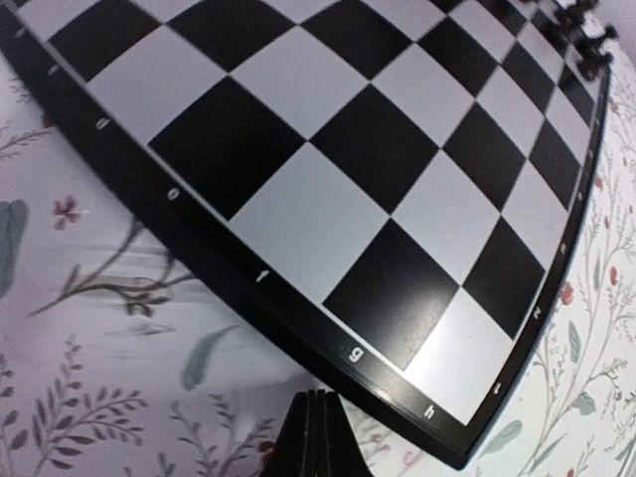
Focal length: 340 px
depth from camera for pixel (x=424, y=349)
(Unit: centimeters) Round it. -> 11 centimeters
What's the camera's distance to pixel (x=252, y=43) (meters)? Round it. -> 0.11 meters
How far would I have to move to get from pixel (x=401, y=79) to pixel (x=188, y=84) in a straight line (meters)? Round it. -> 0.08 meters
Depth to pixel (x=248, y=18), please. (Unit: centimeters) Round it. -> 11 centimeters
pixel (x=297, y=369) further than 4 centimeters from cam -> yes
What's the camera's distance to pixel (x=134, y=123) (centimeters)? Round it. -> 10 centimeters
